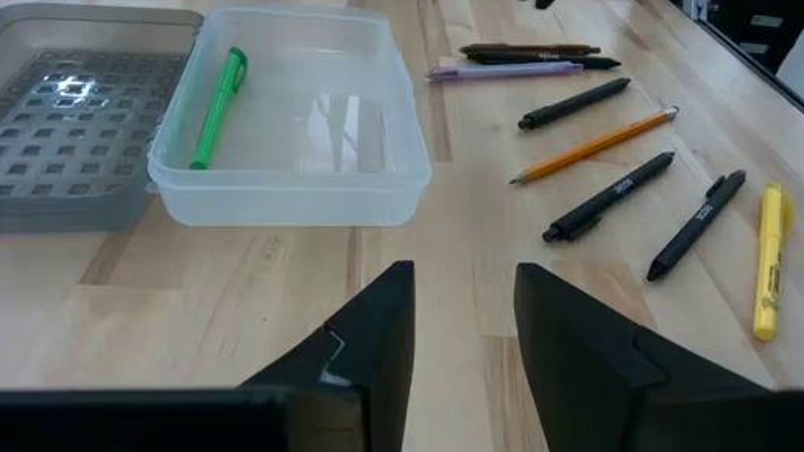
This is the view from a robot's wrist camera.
Which is closer to your fingertips, the orange pencil or the yellow pen at (x=778, y=204)?
Answer: orange pencil
Find the gripper-frame vertical offset from the pointing axis to the green pen at (x=234, y=66). Measure in millimetres.
Answer: up by 19
How far does the hand need to go straight ahead to be even with the green pen at (x=234, y=66)? Measure in millimetres. Number only.
Answer: 272
What lateral offset separates the green pen at (x=234, y=66) from the gripper's fingertips? Measure in millimetres.
Answer: left by 144
Tool tip moves 120 mm along its heading. Still short of the black pen at (x=729, y=183) afterwards? (yes/no)
Answer: Yes
